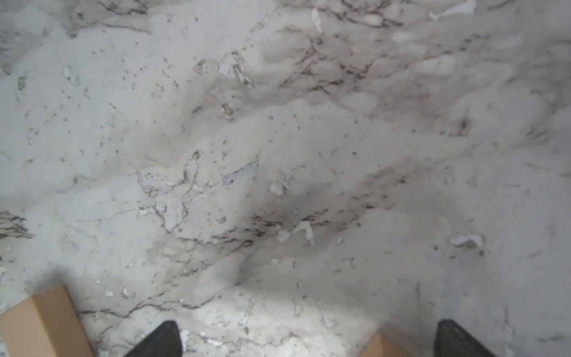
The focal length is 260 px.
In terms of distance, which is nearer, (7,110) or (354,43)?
(354,43)

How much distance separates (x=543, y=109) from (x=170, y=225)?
15.3 cm

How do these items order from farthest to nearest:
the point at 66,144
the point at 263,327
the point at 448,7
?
the point at 66,144 > the point at 263,327 > the point at 448,7

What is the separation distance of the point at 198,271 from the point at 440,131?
0.12 metres

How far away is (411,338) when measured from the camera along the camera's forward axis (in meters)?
0.10

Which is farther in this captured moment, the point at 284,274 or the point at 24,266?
the point at 24,266

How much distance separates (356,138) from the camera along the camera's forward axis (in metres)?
0.10

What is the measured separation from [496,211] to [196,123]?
4.88 inches

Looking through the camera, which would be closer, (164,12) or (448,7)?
(448,7)

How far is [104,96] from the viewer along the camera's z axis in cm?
13.3

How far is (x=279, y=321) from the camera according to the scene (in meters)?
0.11

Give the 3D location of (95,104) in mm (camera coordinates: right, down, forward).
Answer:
(-92, -33, 135)

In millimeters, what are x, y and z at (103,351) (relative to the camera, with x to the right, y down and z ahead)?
(-93, 83, 137)

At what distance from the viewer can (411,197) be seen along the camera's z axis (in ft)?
0.32

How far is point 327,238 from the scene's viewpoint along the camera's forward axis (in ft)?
0.35

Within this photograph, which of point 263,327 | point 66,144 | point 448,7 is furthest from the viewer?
point 66,144

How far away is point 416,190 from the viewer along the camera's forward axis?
9.7 cm

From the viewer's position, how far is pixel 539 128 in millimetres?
86

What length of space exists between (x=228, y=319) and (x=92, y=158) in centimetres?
9.9

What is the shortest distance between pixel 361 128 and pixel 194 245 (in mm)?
88

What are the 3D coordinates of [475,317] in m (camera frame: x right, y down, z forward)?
(0.071, 0.048, 0.092)

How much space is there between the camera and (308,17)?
0.11 meters

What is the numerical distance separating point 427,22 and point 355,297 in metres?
0.10
